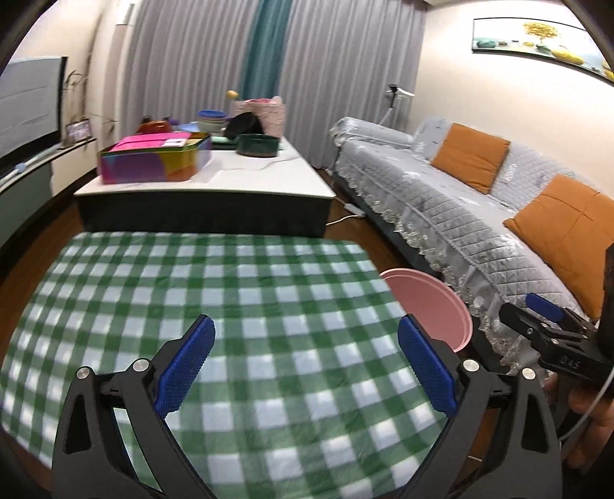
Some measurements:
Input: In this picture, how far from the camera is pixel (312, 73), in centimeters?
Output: 177.0 cm
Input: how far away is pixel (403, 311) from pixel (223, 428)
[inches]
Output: 12.7 in
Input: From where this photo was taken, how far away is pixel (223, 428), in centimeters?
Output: 18.0 cm
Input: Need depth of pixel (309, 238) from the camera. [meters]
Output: 0.517 m
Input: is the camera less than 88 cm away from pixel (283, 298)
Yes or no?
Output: Yes
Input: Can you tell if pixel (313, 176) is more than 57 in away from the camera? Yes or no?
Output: No
